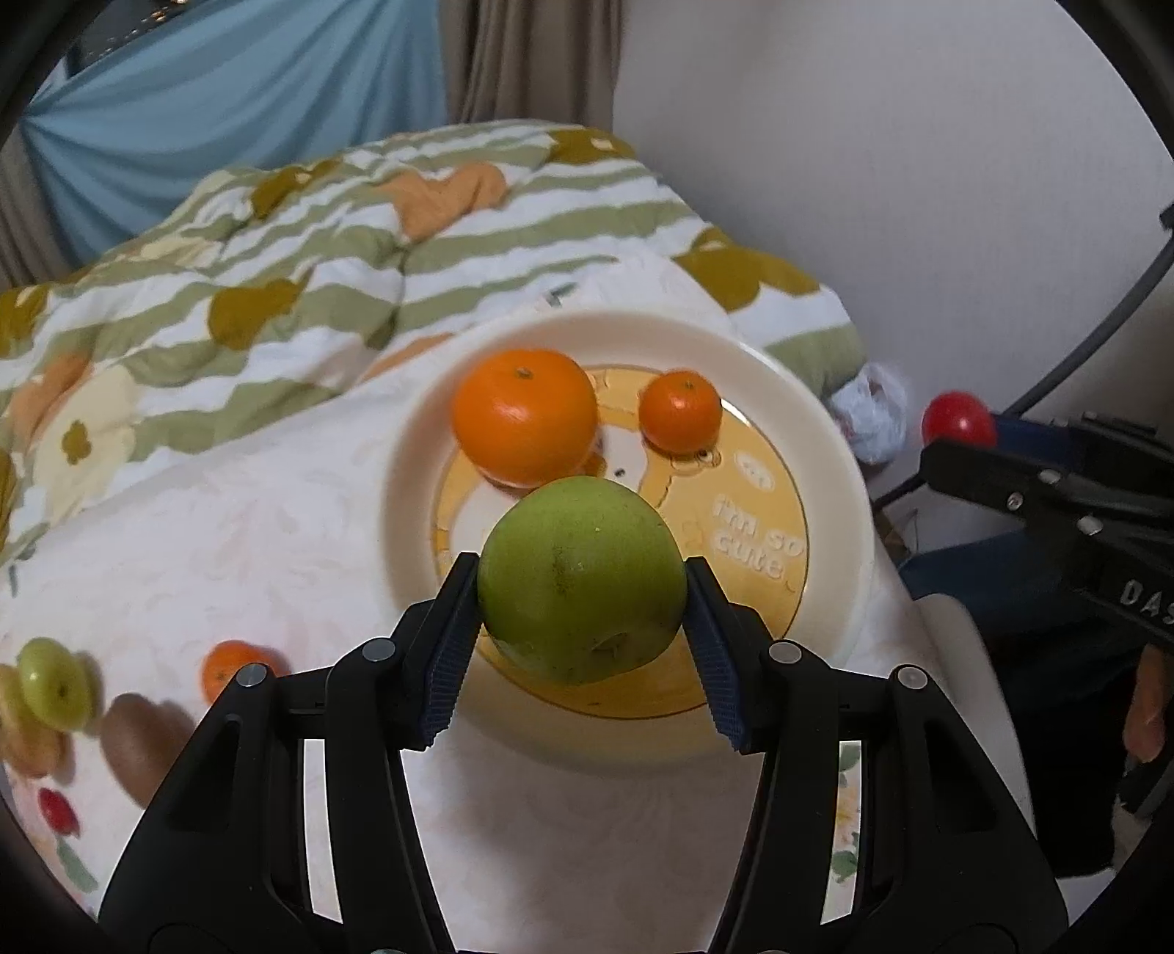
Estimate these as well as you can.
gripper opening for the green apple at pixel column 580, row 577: 4.7 centimetres
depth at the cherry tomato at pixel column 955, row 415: 11.1 centimetres
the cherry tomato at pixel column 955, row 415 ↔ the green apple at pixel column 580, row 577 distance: 13.0 centimetres
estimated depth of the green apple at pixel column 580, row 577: 8.8 centimetres
